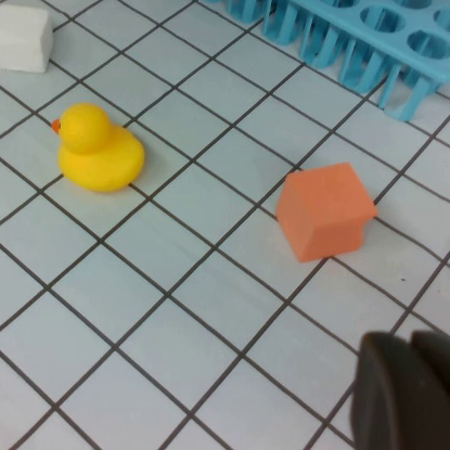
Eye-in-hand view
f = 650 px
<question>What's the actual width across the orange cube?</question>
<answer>5.0 cm</answer>
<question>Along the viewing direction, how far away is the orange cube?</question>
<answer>33.3 cm</answer>
